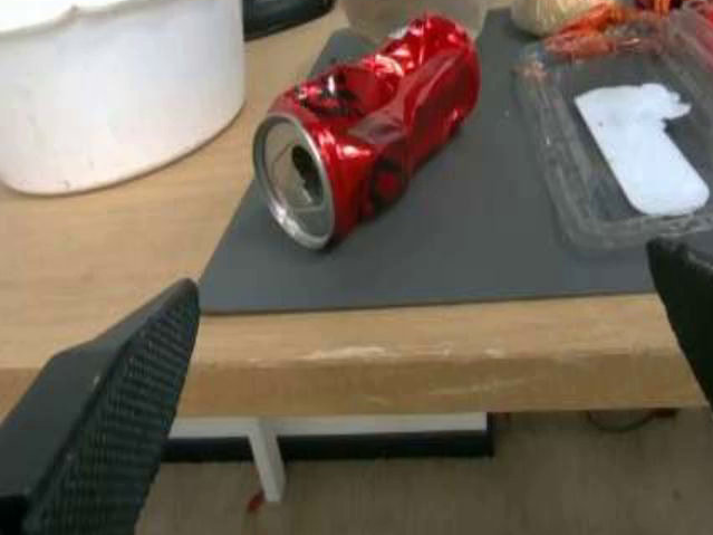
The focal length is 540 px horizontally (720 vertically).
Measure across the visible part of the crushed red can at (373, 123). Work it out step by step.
Real size ≈ 13.8 cm
Edges: (265, 196), (477, 55)
Size in pixels = √((477 - 265)² + (196 - 55)²) = 255 px
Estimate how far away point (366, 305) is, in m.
0.24
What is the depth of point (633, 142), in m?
0.30
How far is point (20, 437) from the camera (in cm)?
7.3
